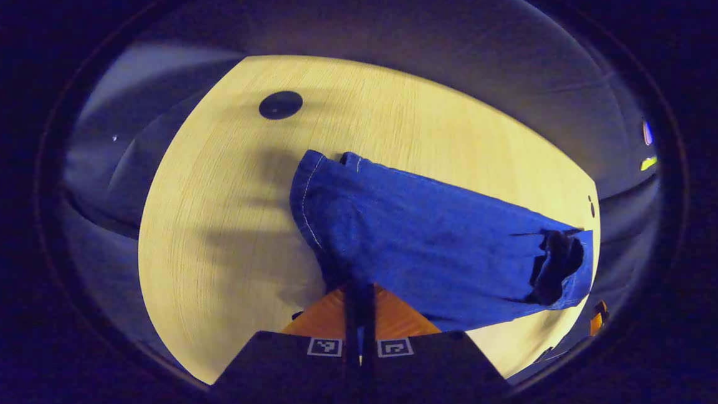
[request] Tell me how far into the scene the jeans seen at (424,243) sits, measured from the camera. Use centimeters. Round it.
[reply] It's roughly 18 cm from the lens.
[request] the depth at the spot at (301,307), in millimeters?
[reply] The spot at (301,307) sits about 159 mm away.
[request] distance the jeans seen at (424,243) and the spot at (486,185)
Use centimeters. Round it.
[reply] Estimated: 12 cm.
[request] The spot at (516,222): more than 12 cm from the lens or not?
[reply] Yes.
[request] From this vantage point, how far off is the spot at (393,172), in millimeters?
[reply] Roughly 192 mm from the viewpoint.
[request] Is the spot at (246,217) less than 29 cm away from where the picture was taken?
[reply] Yes.
